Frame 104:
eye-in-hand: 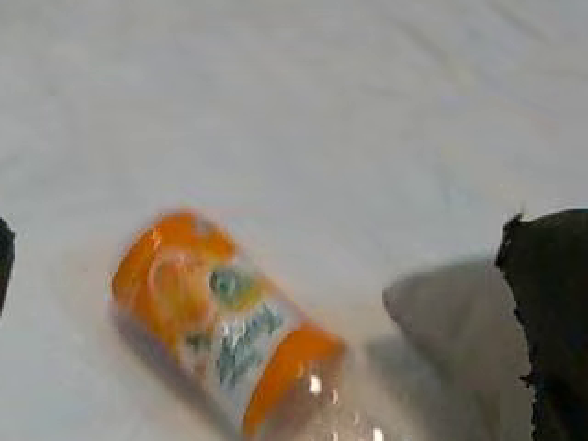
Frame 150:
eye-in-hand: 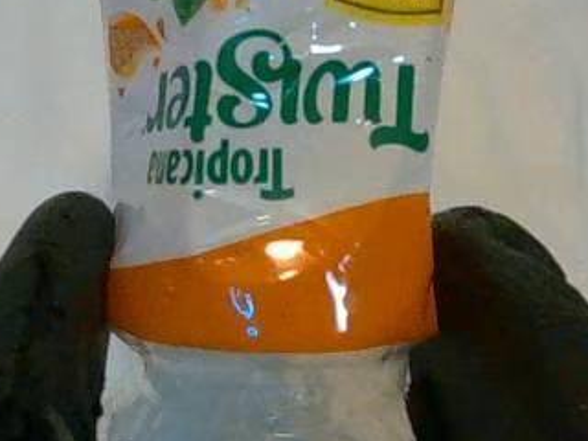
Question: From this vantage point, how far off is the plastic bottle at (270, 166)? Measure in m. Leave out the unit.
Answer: 0.076

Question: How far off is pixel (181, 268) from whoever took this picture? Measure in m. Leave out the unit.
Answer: 0.078

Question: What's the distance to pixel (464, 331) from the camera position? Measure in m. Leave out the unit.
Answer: 0.081

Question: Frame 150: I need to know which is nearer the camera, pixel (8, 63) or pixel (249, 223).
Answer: pixel (249, 223)

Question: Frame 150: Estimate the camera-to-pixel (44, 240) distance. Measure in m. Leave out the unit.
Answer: 0.083

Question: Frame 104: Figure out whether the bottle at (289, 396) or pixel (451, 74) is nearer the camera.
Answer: bottle at (289, 396)

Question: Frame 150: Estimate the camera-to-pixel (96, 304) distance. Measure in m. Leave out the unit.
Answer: 0.081

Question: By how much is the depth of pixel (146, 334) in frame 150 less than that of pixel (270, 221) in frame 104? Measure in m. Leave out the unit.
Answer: 0.332

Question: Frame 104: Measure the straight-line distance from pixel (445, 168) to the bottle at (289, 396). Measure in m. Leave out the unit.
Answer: 0.245

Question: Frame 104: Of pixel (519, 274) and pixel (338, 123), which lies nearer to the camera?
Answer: pixel (519, 274)

